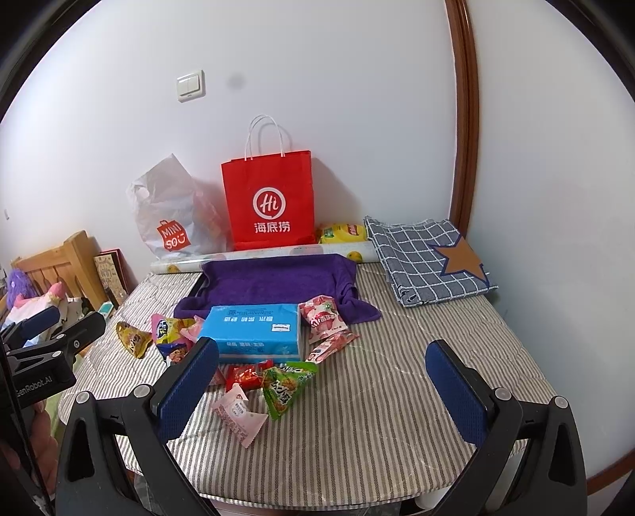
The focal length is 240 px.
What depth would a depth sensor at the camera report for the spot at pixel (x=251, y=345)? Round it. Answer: 33 centimetres.
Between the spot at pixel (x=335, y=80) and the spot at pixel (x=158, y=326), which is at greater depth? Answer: The spot at pixel (x=335, y=80).
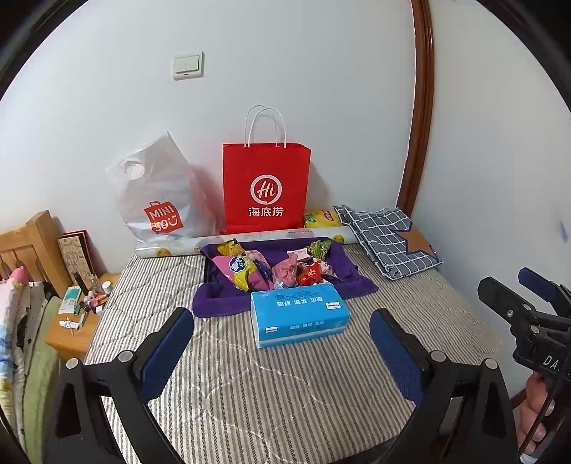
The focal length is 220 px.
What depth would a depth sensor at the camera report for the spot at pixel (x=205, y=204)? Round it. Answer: 57 centimetres.
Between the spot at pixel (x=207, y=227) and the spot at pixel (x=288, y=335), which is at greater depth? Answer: The spot at pixel (x=207, y=227).
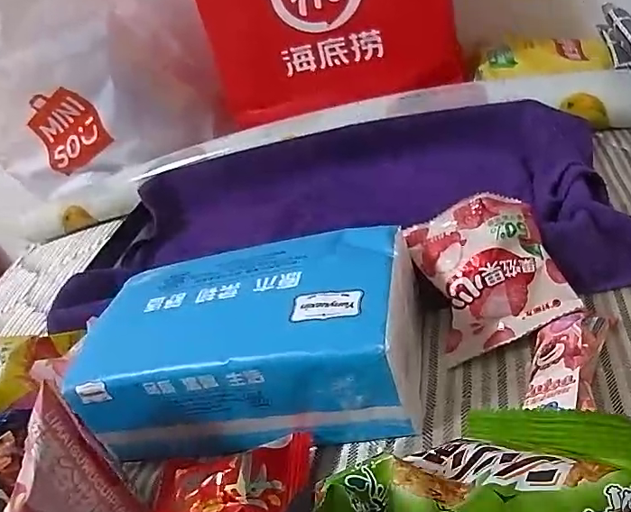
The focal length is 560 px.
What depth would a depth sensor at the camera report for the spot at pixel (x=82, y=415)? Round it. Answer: 24 centimetres.
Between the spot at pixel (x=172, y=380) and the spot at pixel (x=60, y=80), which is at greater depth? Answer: The spot at pixel (x=60, y=80).
